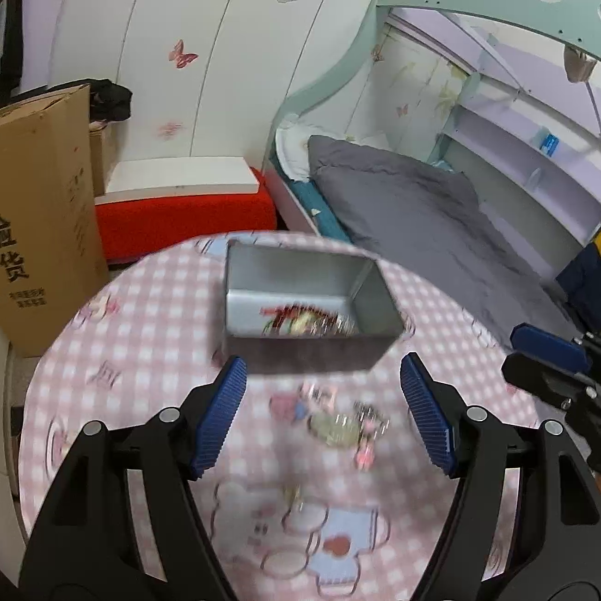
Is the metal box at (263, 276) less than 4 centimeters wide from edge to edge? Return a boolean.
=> false
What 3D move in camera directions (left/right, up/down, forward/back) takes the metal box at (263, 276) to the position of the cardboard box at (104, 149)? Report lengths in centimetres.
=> left 69.2 centimeters, then up 45.7 centimeters, then forward 40.9 centimeters
